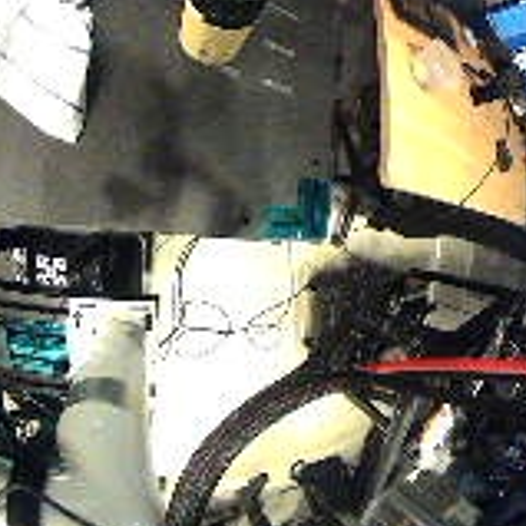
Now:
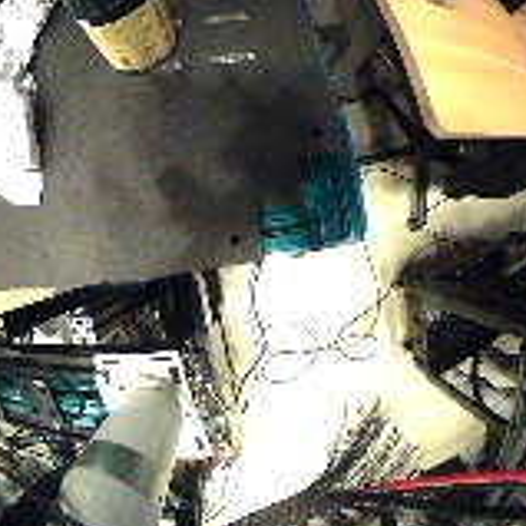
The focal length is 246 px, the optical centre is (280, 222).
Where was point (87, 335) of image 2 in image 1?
[55, 276]
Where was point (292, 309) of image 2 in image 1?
[214, 289]
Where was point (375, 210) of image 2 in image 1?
hidden
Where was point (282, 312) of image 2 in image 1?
[205, 290]
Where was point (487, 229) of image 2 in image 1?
[394, 261]
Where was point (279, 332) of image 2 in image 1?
[198, 308]
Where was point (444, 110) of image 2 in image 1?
[394, 166]
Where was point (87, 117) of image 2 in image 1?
[145, 81]
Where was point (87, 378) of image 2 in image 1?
[49, 320]
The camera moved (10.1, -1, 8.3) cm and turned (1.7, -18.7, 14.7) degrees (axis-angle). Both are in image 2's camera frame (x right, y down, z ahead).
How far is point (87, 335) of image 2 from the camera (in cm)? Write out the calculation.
In image 1: (55, 276)
Lens distortion: too large to triangulate
Depth ≈ 31.5 cm
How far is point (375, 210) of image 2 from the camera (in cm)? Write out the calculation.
In image 1: hidden, so can't triangulate
Depth ≈ 114.1 cm
